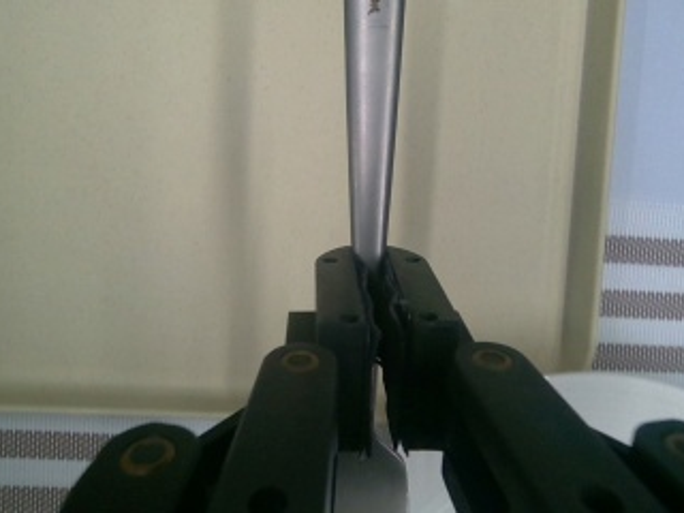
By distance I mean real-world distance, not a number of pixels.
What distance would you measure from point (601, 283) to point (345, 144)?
0.377 ft

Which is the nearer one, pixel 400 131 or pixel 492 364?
pixel 492 364

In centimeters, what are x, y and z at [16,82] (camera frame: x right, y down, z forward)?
(-12.4, -6.6, 17.1)

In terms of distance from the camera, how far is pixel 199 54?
0.579 ft

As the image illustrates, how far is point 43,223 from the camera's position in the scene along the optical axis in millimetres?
174

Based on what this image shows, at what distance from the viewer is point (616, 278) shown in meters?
0.200

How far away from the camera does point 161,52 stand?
175 millimetres

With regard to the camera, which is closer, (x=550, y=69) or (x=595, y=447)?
(x=595, y=447)

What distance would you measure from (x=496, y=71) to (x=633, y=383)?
12.7 cm

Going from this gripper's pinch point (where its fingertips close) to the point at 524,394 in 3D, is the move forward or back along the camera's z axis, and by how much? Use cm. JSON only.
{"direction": "back", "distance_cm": 4.9}

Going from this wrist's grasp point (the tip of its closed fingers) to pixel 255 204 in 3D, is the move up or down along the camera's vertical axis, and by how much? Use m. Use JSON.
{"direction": "up", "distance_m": 0.027}

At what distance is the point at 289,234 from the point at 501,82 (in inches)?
4.10

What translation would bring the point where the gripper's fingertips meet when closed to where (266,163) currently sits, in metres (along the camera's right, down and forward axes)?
(-0.035, -0.043, 0.069)

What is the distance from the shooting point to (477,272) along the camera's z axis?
191 mm

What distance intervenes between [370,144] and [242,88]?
0.113 metres

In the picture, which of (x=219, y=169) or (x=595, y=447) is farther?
(x=219, y=169)

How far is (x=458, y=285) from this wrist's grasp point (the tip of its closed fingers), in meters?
0.089

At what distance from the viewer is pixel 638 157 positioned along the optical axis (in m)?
0.198

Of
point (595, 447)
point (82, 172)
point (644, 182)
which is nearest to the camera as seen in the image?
point (595, 447)

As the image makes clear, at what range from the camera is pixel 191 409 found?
182 mm

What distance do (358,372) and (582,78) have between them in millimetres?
172

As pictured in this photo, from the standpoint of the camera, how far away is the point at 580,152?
18.8 cm

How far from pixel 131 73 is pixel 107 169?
1.49 inches

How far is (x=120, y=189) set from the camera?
0.176 m

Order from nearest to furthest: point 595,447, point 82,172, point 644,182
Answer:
1. point 595,447
2. point 82,172
3. point 644,182

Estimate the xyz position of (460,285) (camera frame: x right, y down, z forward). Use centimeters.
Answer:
(4.8, 1.2, 19.1)

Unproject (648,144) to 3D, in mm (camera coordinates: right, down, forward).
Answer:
(128, -47, 198)
